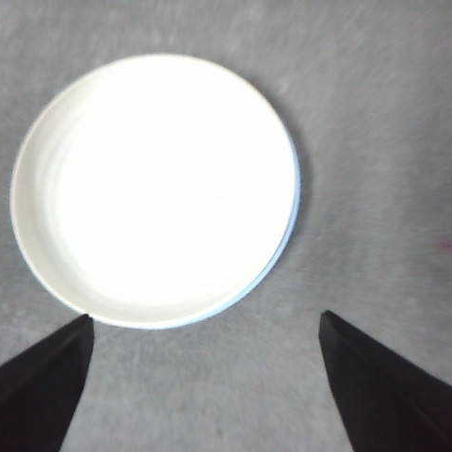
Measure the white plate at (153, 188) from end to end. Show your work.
True span ≈ 21.8 cm
Edge pixels: (9, 192), (299, 192)
Span in pixels = 299 - 9 = 290 px
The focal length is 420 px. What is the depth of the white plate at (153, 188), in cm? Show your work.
Depth = focal length × true span / span in pixels = 420 × 21.8 / 290 = 31.6 cm
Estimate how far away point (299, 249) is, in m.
0.303
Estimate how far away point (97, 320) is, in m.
0.316
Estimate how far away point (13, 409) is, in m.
0.081
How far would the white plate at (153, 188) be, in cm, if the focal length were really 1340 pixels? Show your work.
Depth = focal length × true span / span in pixels = 1340 × 21.8 / 290 = 100.7 cm
